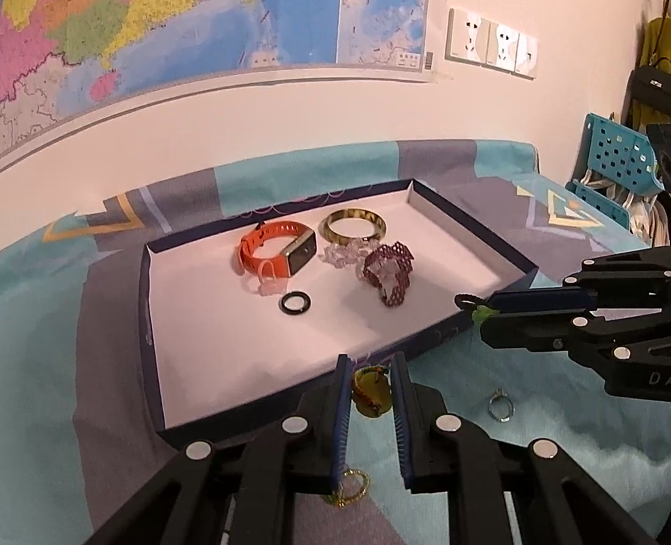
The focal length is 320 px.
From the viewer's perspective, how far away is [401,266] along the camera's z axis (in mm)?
256

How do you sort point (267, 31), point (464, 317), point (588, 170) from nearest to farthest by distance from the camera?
1. point (464, 317)
2. point (267, 31)
3. point (588, 170)

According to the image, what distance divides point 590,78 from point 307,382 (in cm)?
97.4

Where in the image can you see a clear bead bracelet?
(341, 255)

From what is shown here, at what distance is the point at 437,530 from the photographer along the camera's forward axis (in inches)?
4.56

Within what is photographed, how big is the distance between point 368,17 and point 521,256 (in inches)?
13.50

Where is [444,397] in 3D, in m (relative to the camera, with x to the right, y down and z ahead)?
(0.067, 0.078, 0.180)

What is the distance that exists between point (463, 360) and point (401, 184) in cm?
22.3

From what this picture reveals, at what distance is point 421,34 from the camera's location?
0.345 meters

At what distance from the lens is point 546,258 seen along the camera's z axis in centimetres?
29.2

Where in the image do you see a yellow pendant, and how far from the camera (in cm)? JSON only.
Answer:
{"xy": [370, 400], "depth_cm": 11.8}

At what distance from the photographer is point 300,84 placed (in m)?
0.336

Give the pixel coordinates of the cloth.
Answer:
(31, 362)

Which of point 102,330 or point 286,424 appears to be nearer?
point 286,424

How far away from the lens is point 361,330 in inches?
8.71

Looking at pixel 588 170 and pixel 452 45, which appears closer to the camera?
pixel 452 45

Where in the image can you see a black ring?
[294,303]

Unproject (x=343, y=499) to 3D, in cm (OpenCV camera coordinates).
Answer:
(0.1, 11.5, 13.2)

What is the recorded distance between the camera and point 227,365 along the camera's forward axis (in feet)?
0.642

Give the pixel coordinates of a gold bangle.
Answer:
[355,224]

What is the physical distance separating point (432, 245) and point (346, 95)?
0.755 ft

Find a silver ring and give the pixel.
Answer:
[501,406]

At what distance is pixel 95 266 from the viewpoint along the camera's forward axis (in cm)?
27.0
